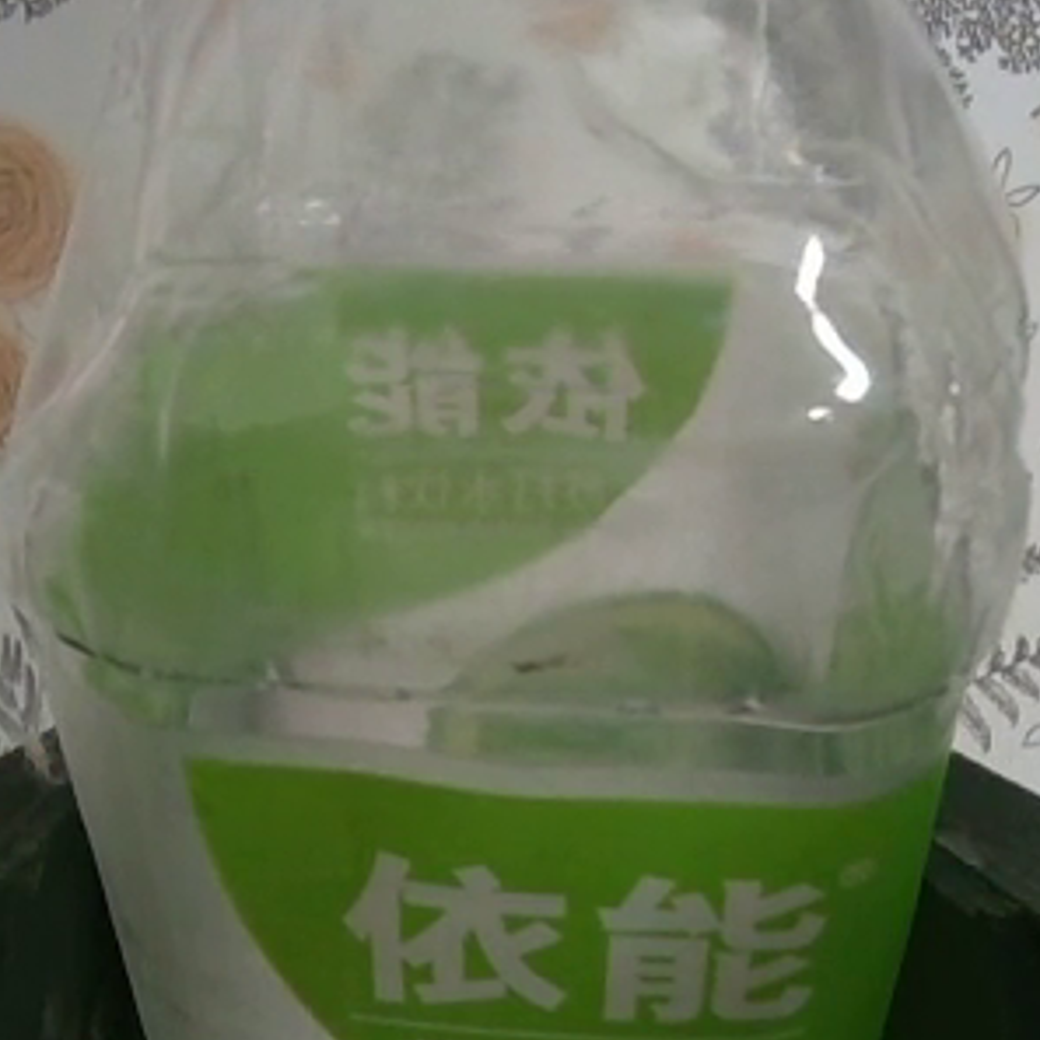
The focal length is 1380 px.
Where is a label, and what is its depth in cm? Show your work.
Position in the image: (621, 989)
Endpoints: (290, 982), (892, 988)
Size in the image = sqrt((892 - 290)^2 + (988 - 982)^2) = 602 px
Physical size: about 3.6 cm
Depth = focal length * physical size / size in the image = 1380 * 3.6 / 602 = 8.3 cm
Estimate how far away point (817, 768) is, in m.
0.068
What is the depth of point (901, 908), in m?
0.080
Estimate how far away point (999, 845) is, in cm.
8.6
